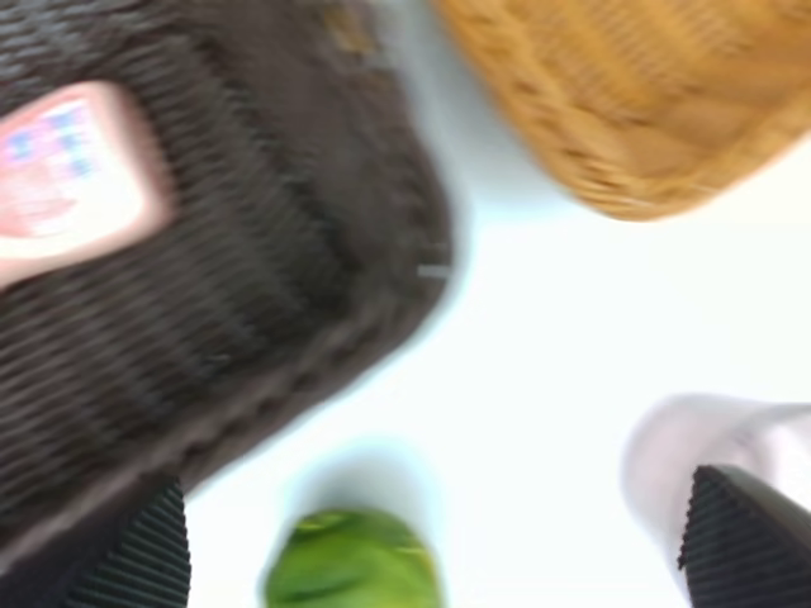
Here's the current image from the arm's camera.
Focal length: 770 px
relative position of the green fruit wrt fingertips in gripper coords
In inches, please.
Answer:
Left: 0.9in / down: 3.3in / forward: 3.2in
